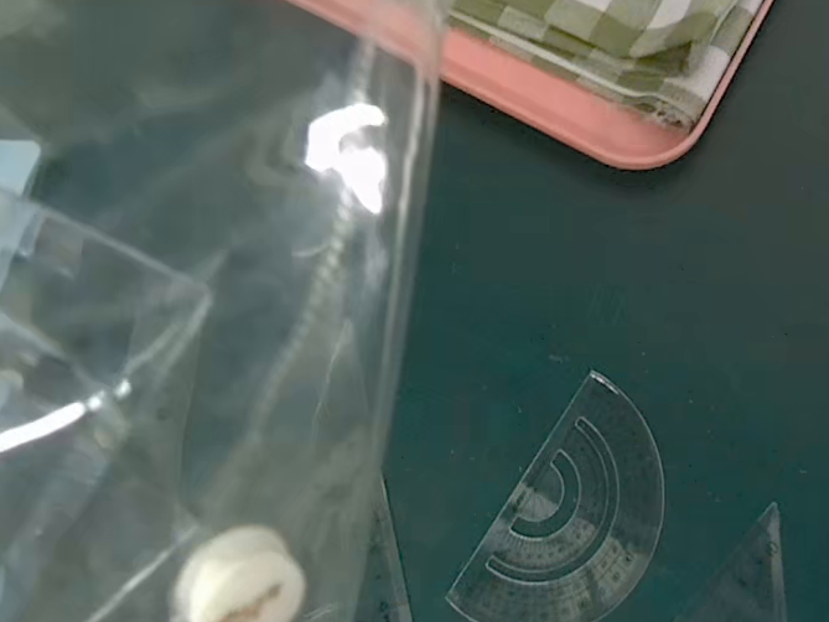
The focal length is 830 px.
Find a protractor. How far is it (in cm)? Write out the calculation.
Pixel: (566, 533)
Edge pixels: (517, 487), (646, 570)
Span in pixels = √((646 - 517)² + (570 - 487)²) = 153 px
Physical span ≈ 5.8 cm
Depth = focal length × physical span / span in pixels = 830 × 5.8 / 153 = 31.5 cm
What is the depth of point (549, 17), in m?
0.407
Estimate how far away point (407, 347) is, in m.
0.357
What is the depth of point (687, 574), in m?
0.318
